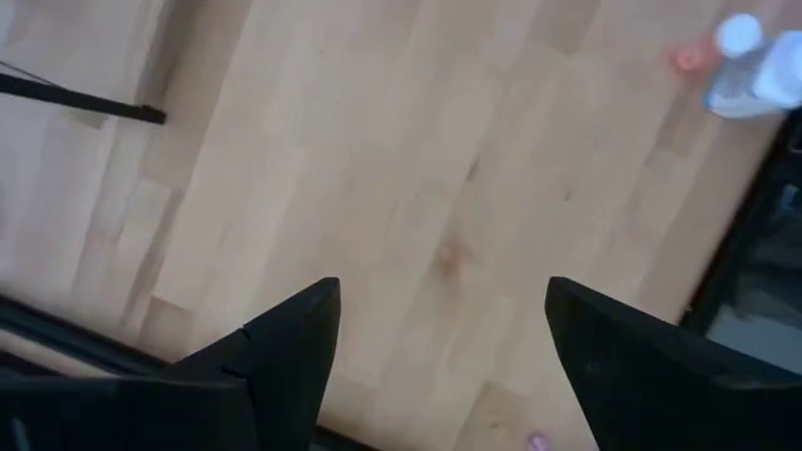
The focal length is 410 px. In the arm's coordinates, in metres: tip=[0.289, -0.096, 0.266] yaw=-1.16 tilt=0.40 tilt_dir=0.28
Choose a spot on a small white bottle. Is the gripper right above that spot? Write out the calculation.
Small white bottle: pixel (756, 89)
Spot straight below the gripper: (400, 263)
Error right in the picture ≈ 0.263 m
Error up in the picture ≈ 0.133 m
Picture right, in the arm's axes = (cos(yaw), sin(yaw)) = (cos(-1.16), sin(-1.16)) = (0.399, -0.917)
Picture up, in the arm's axes = (-sin(yaw), cos(yaw)) = (0.917, 0.399)
Move = error right × picture right + error up × picture up = 0.263 × (0.399, -0.917) + 0.133 × (0.917, 0.399) = (0.227, -0.188) m
Goal = tip + move = (0.289, -0.096) + (0.227, -0.188) = (0.516, -0.284) m
Distance to move = √(0.227² + (-0.188)²) = 0.295 m
Lined up (within 0.02 m)? 0.295 ≥ 0.02, so no
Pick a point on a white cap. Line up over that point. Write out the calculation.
White cap: pixel (739, 33)
Spot straight below the gripper: (400, 263)
Error right in the picture ≈ 0.242 m
Error up in the picture ≈ 0.170 m
Picture right, in the arm's axes = (cos(yaw), sin(yaw)) = (cos(-1.16), sin(-1.16)) = (0.399, -0.917)
Picture up, in the arm's axes = (-sin(yaw), cos(yaw)) = (0.917, 0.399)
Move = error right × picture right + error up × picture up = 0.242 × (0.399, -0.917) + 0.170 × (0.917, 0.399) = (0.252, -0.154) m
Goal = tip + move = (0.289, -0.096) + (0.252, -0.154) = (0.541, -0.250) m
Distance to move = √(0.252² + (-0.154)²) = 0.295 m
Lined up before moving (within 0.02 m)? 0.295 ≥ 0.02, so no
